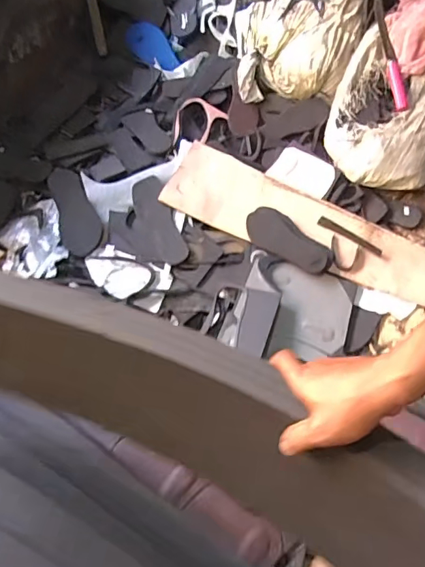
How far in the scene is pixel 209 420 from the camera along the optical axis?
27.16 inches

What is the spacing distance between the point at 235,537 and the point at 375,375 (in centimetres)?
59.2

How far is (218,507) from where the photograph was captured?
89.0cm

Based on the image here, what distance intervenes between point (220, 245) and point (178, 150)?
0.926 ft

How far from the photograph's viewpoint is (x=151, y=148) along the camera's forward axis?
1.26 meters

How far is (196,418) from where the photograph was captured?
0.69m

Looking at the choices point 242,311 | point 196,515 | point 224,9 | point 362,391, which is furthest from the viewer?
point 224,9

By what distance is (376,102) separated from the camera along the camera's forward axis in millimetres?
1163

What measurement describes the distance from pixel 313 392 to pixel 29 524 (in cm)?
55.1

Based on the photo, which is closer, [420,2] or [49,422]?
[49,422]

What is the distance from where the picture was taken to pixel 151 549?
0.81 metres

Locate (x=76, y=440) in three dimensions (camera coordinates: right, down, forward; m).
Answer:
(-0.231, 0.264, 0.938)

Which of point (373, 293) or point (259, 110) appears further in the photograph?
point (259, 110)

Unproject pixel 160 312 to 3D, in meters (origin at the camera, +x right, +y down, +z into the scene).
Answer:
(-0.112, 0.057, 1.118)

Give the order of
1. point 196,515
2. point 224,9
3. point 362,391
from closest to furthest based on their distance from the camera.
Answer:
point 362,391
point 196,515
point 224,9

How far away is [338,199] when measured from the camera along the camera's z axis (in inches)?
47.09

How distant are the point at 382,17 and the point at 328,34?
0.16 meters

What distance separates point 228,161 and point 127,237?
32.8 centimetres

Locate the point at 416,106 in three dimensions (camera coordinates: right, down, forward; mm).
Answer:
(563, -486, 1167)

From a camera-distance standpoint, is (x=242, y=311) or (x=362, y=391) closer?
(x=362, y=391)

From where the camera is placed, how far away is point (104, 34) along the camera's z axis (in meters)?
1.44

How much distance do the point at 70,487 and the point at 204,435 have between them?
291mm

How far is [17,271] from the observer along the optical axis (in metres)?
1.13
